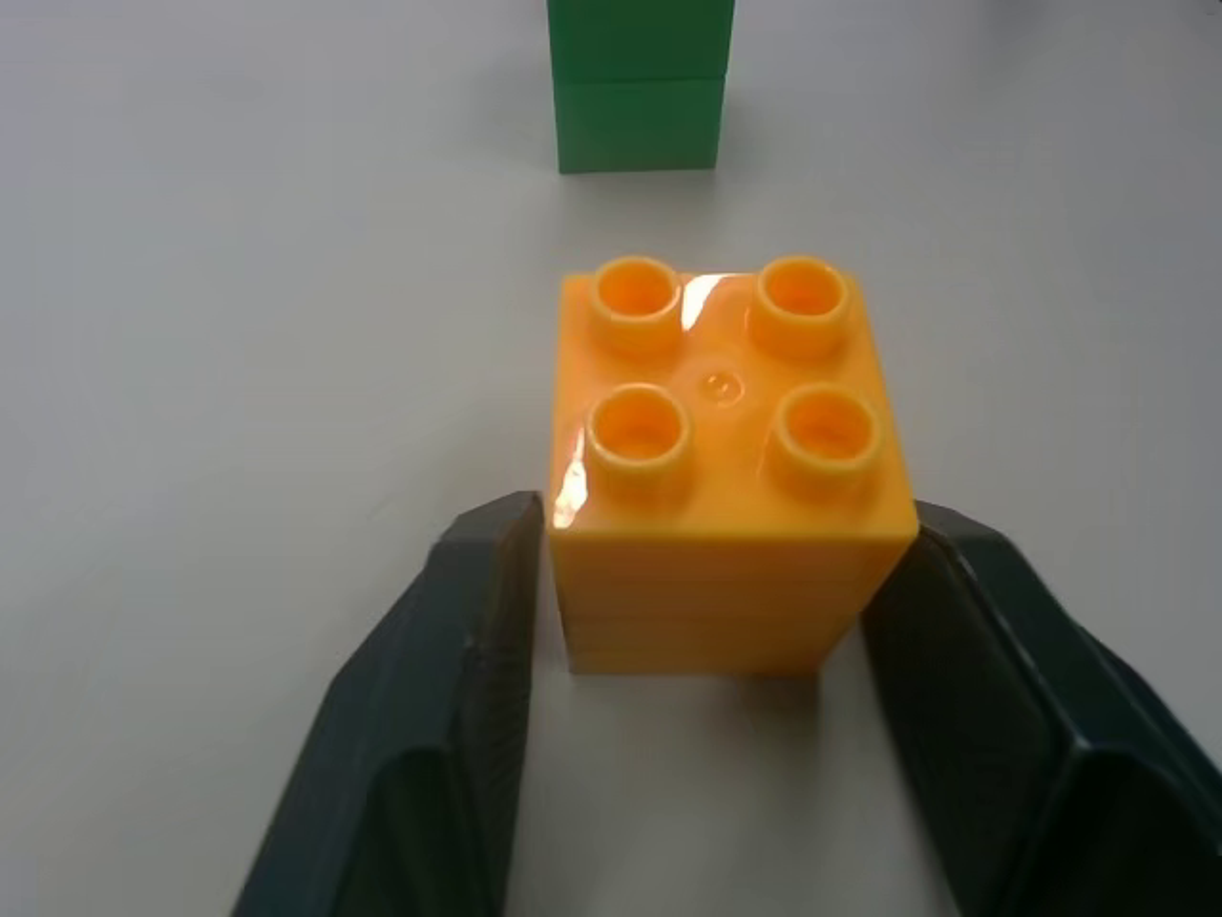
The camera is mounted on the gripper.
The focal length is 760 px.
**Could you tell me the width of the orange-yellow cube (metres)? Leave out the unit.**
0.033

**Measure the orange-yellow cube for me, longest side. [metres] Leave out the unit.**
0.046

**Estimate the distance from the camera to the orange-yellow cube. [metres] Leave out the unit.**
0.069

